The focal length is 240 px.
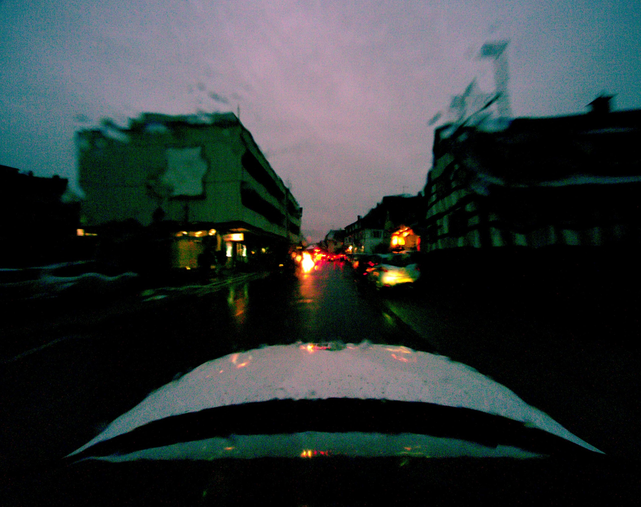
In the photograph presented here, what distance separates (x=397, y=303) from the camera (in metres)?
7.15

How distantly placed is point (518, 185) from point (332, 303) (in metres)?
5.96

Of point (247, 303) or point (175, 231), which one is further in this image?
point (175, 231)

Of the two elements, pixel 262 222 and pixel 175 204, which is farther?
pixel 262 222

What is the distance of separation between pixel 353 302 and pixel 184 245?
1455 centimetres

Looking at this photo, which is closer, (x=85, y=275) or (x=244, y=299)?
(x=244, y=299)

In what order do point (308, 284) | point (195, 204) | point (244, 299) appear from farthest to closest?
point (195, 204) > point (308, 284) > point (244, 299)

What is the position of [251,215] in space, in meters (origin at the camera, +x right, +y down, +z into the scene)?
(-6.11, -2.99, 19.83)

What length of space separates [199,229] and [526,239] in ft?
64.9

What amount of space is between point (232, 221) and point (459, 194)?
15011 millimetres

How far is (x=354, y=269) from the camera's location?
2406 centimetres

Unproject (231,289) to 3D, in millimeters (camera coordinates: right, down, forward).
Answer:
(-4820, 1897, 12422)

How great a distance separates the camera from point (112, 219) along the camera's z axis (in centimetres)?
1845

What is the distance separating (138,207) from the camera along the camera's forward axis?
60.2 feet

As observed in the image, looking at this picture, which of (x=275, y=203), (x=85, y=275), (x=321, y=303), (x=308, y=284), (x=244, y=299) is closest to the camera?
(x=321, y=303)

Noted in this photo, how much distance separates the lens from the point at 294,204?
4066 centimetres

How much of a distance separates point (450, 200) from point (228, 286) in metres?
12.9

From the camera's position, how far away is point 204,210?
695 inches

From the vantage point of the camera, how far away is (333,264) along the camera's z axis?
4630 cm

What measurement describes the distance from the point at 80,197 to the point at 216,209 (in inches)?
426

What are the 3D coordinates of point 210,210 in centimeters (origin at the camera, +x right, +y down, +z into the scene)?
(-842, -302, 1766)

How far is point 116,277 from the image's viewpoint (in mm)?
9854

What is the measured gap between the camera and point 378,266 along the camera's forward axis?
338 inches
